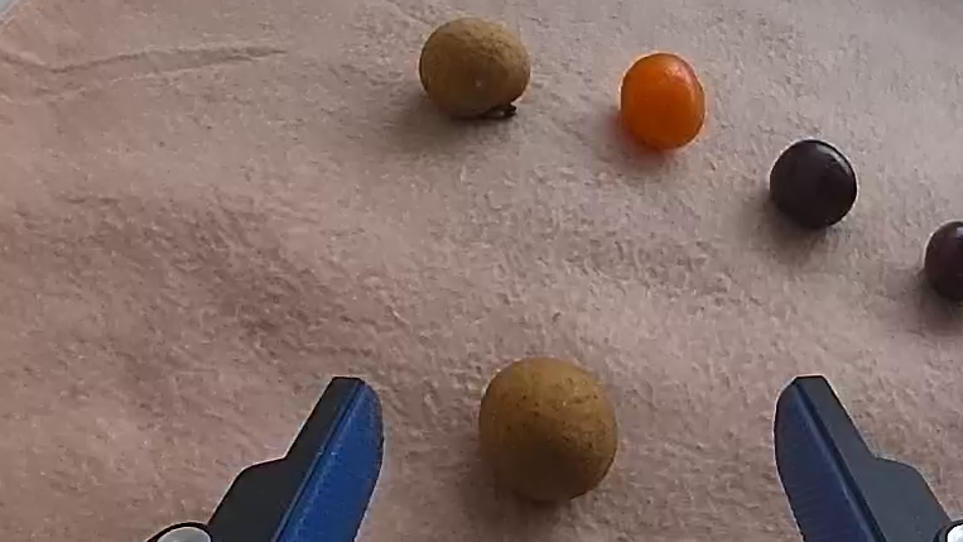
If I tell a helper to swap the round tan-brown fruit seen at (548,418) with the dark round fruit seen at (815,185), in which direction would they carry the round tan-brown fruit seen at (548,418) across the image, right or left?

right

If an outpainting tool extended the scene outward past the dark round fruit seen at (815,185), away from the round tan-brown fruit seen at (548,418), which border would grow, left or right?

right

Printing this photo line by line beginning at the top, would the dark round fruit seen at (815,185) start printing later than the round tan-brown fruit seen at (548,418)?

no

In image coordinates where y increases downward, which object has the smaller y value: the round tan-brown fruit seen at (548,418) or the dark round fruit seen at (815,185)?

the dark round fruit

